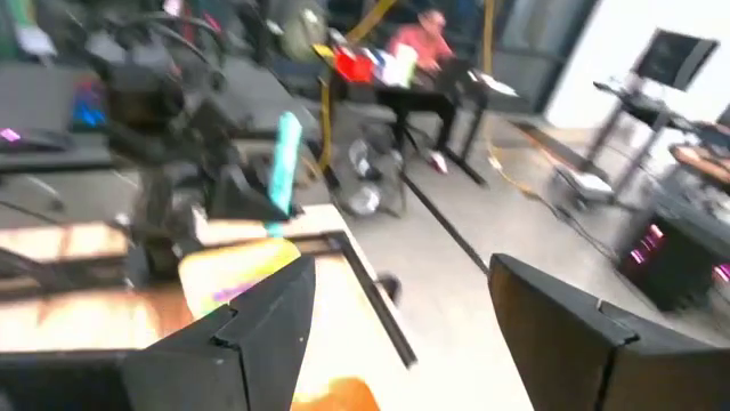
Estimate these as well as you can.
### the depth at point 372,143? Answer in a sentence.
The camera sees point 372,143 at a depth of 224.7 centimetres.

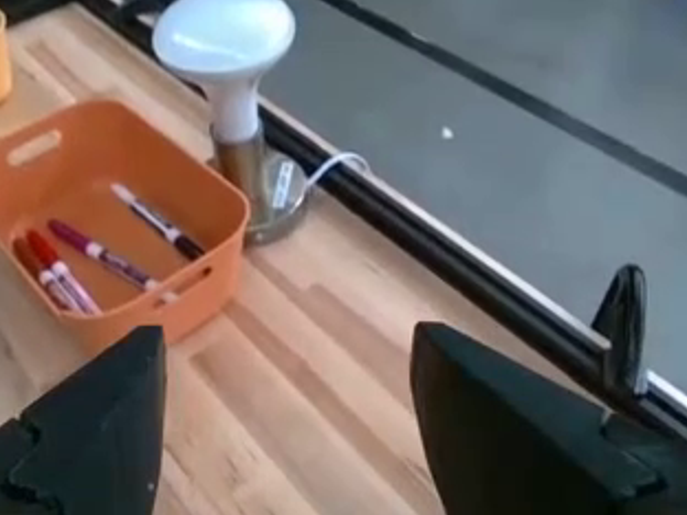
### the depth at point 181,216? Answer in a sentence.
The camera sees point 181,216 at a depth of 54.6 centimetres.

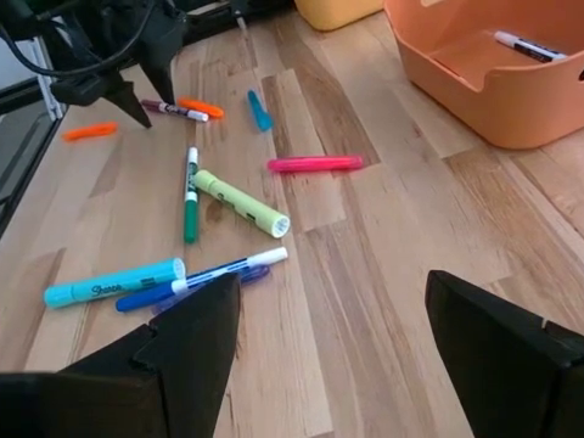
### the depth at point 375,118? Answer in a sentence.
The camera sees point 375,118 at a depth of 38.2 centimetres.

